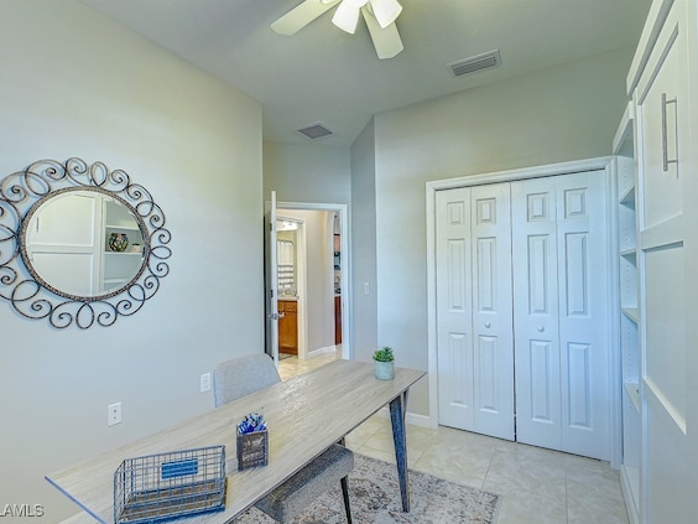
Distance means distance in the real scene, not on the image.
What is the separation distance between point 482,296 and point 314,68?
6.74 ft

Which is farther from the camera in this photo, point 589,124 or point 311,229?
point 311,229

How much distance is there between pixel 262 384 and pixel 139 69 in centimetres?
196

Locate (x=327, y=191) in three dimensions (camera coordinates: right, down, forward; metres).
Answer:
(-0.23, -0.75, 3.75)

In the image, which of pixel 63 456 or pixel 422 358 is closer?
pixel 63 456

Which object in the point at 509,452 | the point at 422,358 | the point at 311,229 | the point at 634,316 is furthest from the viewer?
the point at 311,229

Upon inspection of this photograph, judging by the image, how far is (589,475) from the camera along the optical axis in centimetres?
217

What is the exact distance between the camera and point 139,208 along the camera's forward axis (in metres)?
2.11

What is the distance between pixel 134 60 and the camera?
6.84ft

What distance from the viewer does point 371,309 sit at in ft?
10.8

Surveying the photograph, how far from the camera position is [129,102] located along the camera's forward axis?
207 cm

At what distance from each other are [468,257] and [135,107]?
246cm

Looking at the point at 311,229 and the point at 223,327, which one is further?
the point at 311,229

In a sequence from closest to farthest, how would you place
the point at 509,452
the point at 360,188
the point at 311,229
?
the point at 509,452 → the point at 360,188 → the point at 311,229

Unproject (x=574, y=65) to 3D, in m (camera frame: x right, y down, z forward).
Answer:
(1.52, -1.32, 2.35)

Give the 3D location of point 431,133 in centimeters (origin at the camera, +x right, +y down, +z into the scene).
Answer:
(68, -107, 291)

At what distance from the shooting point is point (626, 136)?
1.78 m

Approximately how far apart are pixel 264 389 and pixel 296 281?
384 centimetres

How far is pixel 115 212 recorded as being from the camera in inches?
78.5

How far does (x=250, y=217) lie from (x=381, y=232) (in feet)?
3.69

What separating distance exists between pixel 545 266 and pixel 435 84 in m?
1.57

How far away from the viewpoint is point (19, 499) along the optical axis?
162 centimetres

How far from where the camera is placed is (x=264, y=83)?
8.61 ft
